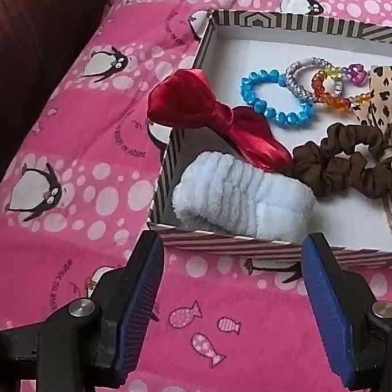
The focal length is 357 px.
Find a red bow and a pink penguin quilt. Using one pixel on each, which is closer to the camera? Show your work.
Red bow: at (211, 119), depth ≈ 24.0 cm
Pink penguin quilt: at (236, 357), depth ≈ 18.7 cm
Depths: 18.7 < 24.0
Closer: pink penguin quilt
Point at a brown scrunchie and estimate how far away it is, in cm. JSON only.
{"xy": [339, 166], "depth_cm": 23.7}
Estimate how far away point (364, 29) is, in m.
0.315
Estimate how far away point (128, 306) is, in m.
0.079
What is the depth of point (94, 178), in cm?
25.6
